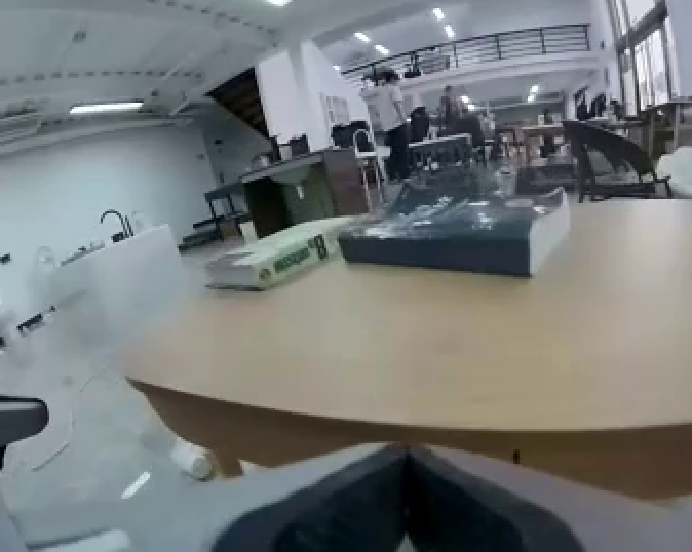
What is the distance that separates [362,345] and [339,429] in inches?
2.77

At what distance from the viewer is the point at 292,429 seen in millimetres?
179

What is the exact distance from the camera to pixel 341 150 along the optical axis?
2.145m

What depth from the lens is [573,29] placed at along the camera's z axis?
4029 millimetres

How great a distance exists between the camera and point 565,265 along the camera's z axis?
245 mm

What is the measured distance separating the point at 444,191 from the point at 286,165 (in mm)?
1873

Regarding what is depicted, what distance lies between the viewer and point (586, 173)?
1169mm

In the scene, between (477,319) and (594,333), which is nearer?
(594,333)

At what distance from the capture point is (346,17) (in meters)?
3.495

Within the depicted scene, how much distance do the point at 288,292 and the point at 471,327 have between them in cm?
22.7

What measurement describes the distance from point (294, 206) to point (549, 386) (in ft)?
8.618

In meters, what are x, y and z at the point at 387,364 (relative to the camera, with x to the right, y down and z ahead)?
(0.025, 0.056, 0.190)

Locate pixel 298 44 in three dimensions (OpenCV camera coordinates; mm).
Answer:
(-778, -3248, 3898)

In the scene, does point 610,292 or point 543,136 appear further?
point 543,136

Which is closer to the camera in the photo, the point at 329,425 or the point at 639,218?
the point at 329,425

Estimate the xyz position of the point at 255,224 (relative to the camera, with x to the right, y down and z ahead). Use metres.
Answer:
(-0.705, -0.397, 2.424)

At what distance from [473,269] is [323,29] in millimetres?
4822

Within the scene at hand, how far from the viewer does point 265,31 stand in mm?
3890

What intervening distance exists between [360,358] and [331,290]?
142 mm

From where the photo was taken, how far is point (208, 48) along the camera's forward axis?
389.4 centimetres

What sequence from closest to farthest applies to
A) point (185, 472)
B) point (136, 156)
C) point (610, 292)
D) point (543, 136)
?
point (610, 292) → point (185, 472) → point (543, 136) → point (136, 156)

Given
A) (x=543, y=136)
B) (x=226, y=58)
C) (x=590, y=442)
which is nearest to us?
(x=590, y=442)

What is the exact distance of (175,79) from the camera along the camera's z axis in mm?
4446
